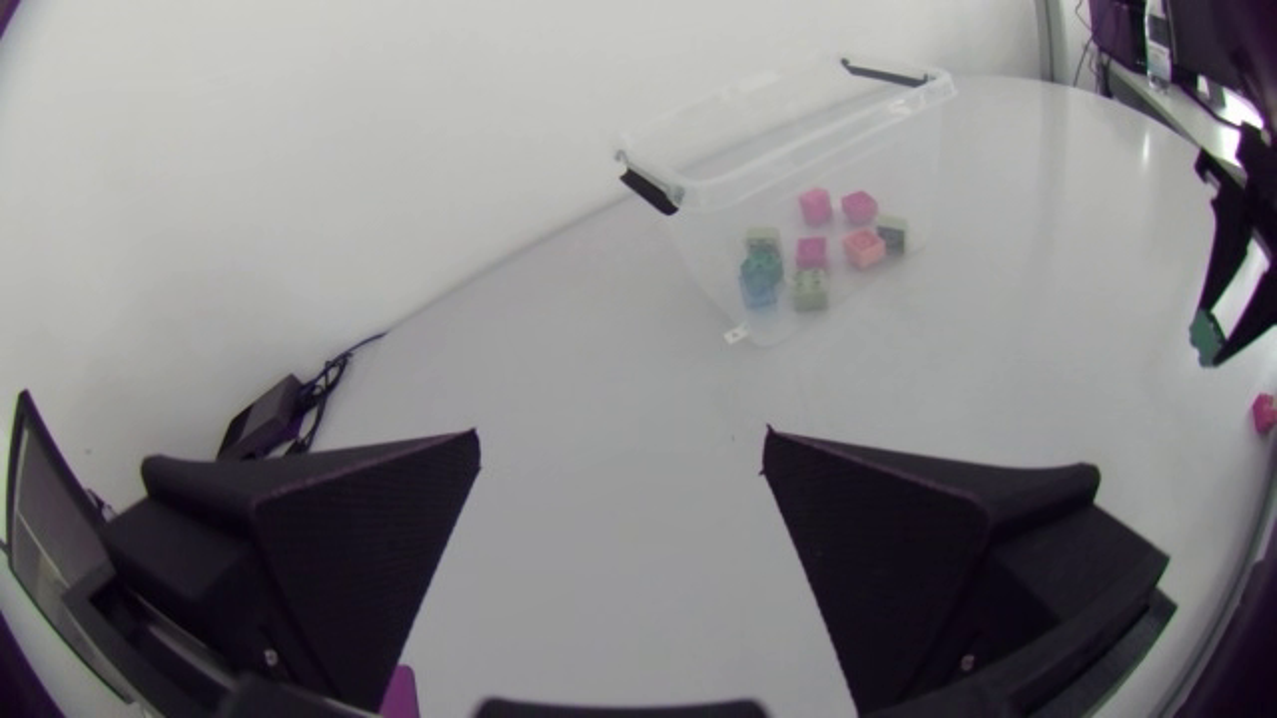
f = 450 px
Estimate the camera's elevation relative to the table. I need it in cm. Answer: 29.6
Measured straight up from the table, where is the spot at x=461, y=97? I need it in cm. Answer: 26.2
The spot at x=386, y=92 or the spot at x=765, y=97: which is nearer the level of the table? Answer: spot at x=765, y=97
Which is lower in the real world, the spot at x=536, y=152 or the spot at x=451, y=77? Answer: spot at x=536, y=152
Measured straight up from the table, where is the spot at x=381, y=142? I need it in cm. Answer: 27.0
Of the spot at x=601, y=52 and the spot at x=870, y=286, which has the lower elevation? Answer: spot at x=870, y=286
